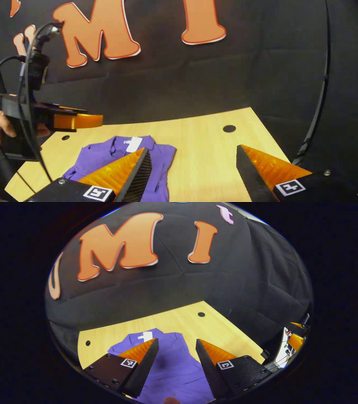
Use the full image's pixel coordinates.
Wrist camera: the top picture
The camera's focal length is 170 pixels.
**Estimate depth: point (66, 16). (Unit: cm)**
About 49.9 cm.

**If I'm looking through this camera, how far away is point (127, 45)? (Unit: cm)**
About 58.4 cm.

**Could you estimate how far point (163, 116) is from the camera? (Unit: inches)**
About 32.6 in.

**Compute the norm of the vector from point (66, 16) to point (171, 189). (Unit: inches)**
About 31.5 in.

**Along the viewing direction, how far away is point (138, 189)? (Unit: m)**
About 0.112 m.

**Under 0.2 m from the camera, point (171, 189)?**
No.

